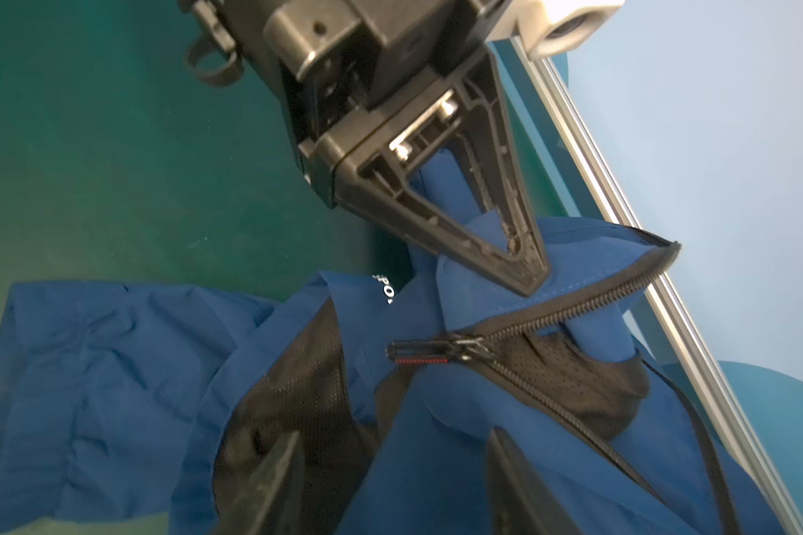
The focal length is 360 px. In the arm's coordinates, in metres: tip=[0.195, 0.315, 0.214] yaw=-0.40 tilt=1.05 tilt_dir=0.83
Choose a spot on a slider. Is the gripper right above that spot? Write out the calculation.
Slider: at (470, 346)
Spot straight below the gripper: (245, 449)
Offset right in the image: about 0.043 m
Offset up in the image: about 0.031 m
Image right, in the arm's axes = (cos(yaw), sin(yaw)) = (cos(-0.40), sin(-0.40)) = (0.921, -0.389)
Image up, in the arm's axes = (-sin(yaw), cos(yaw)) = (0.389, 0.921)
Move = offset right * image right + offset up * image up = 0.043 * (0.921, -0.389) + 0.031 * (0.389, 0.921) = (0.052, 0.012) m
Target = tip + move = (0.195, 0.315) + (0.052, 0.012) = (0.247, 0.327) m
Distance to move = sqrt(0.052^2 + 0.012^2) = 0.053 m
Lined up (within 0.02 m)? 0.053 >= 0.02, so no
